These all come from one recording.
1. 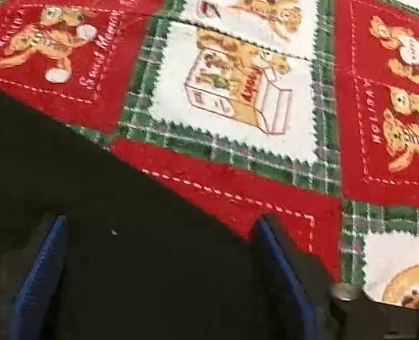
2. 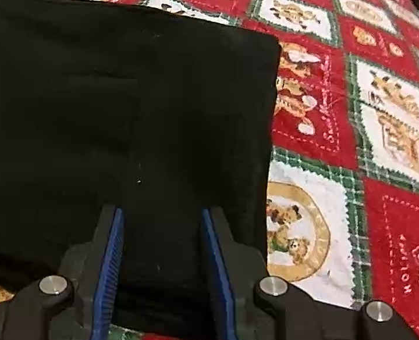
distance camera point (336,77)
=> Roughly 0.258 m.
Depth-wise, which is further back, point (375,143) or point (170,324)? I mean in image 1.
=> Point (375,143) is more distant.
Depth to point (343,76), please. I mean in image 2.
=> Depth: 0.263 m.
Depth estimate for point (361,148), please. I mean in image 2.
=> 0.210 m from the camera.
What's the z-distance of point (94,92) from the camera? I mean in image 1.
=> 0.149 m.
